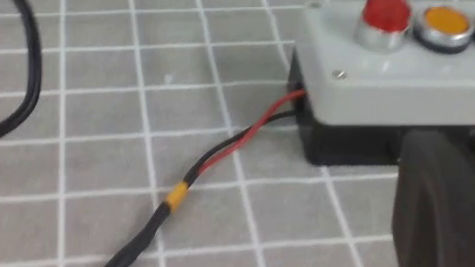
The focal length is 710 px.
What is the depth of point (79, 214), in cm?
36.4
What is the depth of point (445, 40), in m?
0.371
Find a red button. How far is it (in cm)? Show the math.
Location: (387, 11)
Edges: (365, 5), (409, 20)
Span in pixels = √((409 − 365)² + (20 − 5)²) = 46 px
Actual span ≈ 2.3 cm
Distance from the camera = focal length × actual span ÷ span in pixels = 710 × 2.3 ÷ 46 = 35.5 cm
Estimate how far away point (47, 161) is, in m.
0.391
